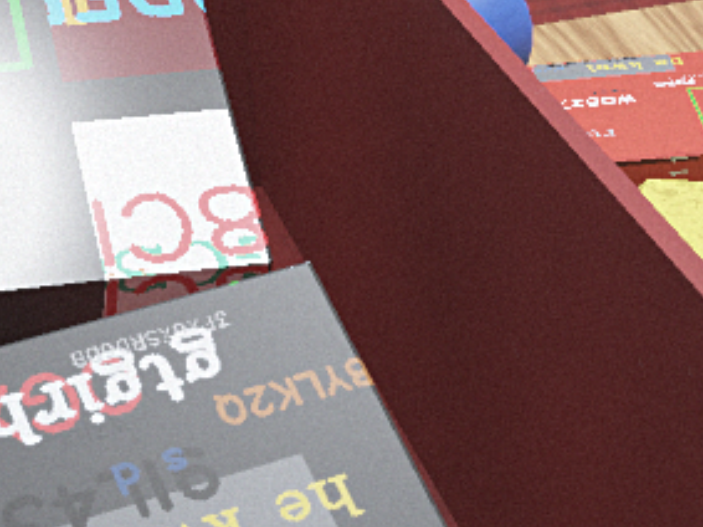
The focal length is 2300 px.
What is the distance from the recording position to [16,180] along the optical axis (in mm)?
393

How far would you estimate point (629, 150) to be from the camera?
1.800 ft

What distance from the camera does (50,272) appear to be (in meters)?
0.38

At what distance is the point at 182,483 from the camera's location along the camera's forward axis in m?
0.26
